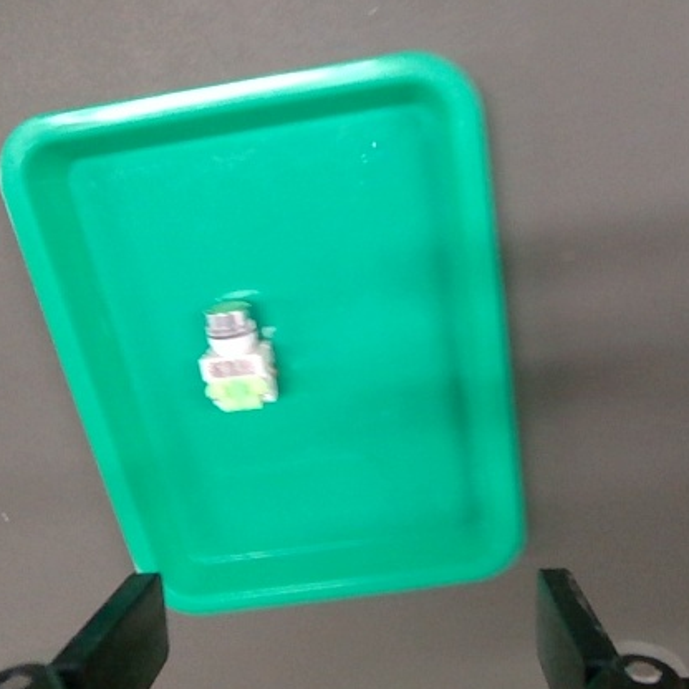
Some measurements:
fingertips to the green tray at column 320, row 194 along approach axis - 224 mm
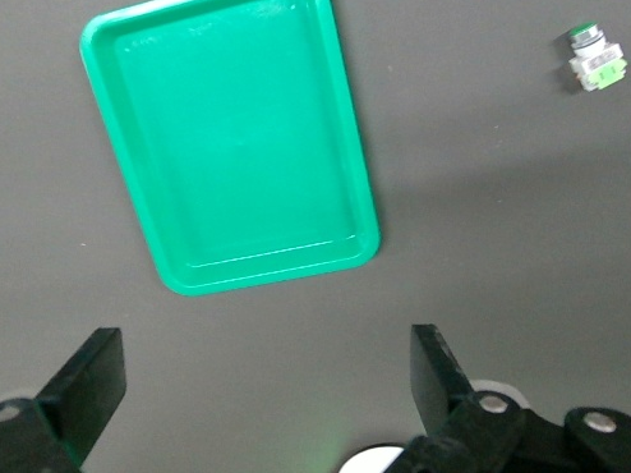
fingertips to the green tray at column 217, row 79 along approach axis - 388 mm
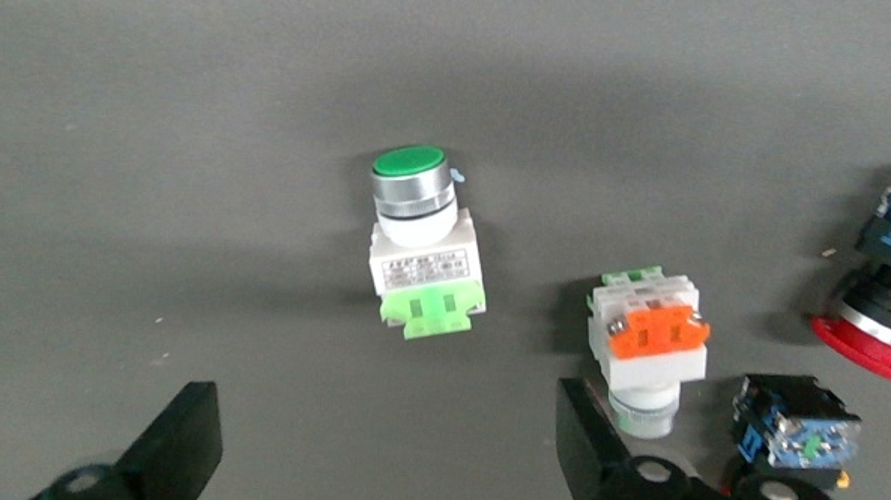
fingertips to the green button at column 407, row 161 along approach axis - 39 mm
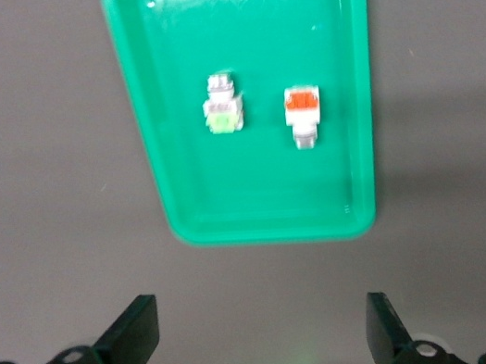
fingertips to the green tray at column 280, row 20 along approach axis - 233 mm
